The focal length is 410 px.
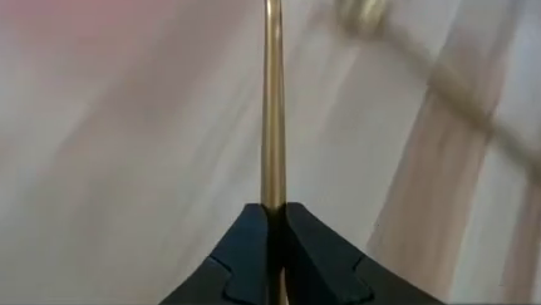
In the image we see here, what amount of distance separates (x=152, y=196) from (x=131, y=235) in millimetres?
18

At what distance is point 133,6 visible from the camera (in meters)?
0.191

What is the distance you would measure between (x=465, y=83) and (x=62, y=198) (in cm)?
22.3

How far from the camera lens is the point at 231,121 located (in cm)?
18.6

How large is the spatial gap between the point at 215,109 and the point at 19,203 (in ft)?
0.291

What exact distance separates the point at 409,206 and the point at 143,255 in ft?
0.415

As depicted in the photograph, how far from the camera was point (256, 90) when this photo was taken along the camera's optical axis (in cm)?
19.7

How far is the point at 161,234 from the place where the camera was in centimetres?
15.9

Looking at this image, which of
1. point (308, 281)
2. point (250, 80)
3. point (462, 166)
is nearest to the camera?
point (308, 281)

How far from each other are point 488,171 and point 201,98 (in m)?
0.158

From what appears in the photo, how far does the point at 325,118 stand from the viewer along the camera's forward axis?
0.204 metres

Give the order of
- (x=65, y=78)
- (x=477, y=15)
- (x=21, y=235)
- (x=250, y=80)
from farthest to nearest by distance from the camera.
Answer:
(x=477, y=15)
(x=250, y=80)
(x=65, y=78)
(x=21, y=235)

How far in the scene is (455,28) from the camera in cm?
26.0

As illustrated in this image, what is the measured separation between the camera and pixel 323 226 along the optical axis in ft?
0.298

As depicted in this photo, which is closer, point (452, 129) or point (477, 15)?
point (452, 129)

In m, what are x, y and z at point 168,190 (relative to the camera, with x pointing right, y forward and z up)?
(-0.042, 0.166, -0.016)

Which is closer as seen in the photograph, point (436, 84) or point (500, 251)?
point (500, 251)

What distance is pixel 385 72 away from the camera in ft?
0.750

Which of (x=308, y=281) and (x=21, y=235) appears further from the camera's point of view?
(x=21, y=235)

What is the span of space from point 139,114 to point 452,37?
19.5 cm

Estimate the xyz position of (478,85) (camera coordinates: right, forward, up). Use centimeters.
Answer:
(12.2, 24.9, 3.9)

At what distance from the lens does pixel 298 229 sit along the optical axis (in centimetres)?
8.8

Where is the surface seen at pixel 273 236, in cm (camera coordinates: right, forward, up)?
(0.0, 8.9, -1.8)
